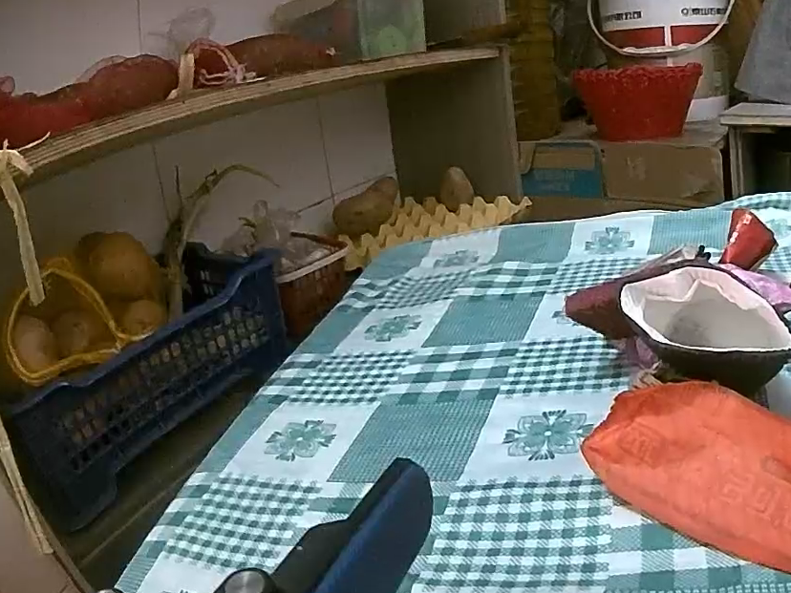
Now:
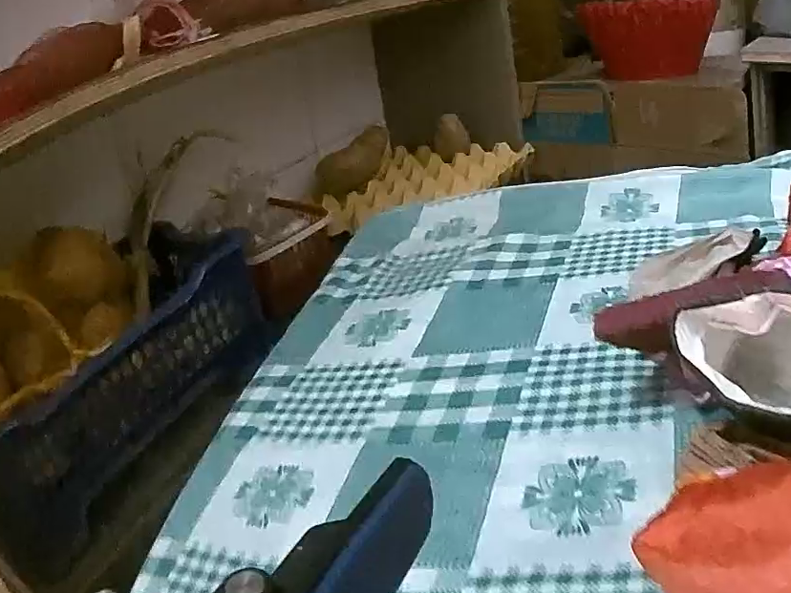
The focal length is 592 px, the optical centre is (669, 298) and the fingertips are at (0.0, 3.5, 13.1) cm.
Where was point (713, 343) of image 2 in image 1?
[651, 312]
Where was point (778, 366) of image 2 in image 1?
[704, 335]
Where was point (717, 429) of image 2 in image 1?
[653, 373]
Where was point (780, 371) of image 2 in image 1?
[705, 338]
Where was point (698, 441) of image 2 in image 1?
[639, 384]
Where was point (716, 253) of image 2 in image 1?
[668, 262]
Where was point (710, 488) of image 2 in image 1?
[640, 403]
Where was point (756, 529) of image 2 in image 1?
[674, 436]
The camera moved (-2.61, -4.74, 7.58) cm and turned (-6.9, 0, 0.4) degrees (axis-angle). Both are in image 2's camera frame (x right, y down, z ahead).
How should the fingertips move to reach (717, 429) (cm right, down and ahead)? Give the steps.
In image 1: (653, 373)
Lens distortion: small
Without the rotation = (653, 373) rotated by (6.9, 0, -0.4) degrees = (653, 301)
Shift in y = 301 − 429 = -128 px
Pixels from centre = 301 − 298 = 3 px
Depth = (focal length × move down − pixels from centre × move ahead) / shift = (592 × (-4.74) − 3 × 7.58) / (-128) = (-2806.08 − 22.74) / (-128) = -2828.82 / (-128) = 22.1 cm
Right of the camera = (x − centre x) × depth / focal length = (717 − 669) × 22.1 / 592 = 1.8 cm
Down from the camera = (y − centre y) × depth / focal length = (429 − 298) × 22.1 / 592 = 4.9 cm
From the fingertips = (right, down, depth) − fingertips = (1.8, 4.9, 22.1) − (0.0, 3.5, 13.1) = (1.8, 1.4, 9.0) cm
Is that point where the fingertips would close? no
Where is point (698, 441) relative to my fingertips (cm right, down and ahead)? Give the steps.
In image 1: (639, 384)
Lens distortion: small
Without the rotation = (639, 384) rotated by (6.9, 0, -0.4) degrees = (640, 312)
Shift in y = 312 − 441 = -129 px
Pixels from centre = 312 − 298 = 14 px
Depth = (focal length × move down − pixels from centre × move ahead) / shift = (592 × (-4.74) − 14 × 7.58) / (-129) = (-2806.08 − 106.12) / (-129) = -2912.2 / (-129) = 22.6 cm
Right of the camera ≈ 1.2 cm
Down from the camera ≈ 5.6 cm
From the fingertips = (right, down, depth) − fingertips = (1.2, 5.6, 22.6) − (0.0, 3.5, 13.1) = (1.2, 2.1, 9.5) cm
Is that point where the fingertips would close? no
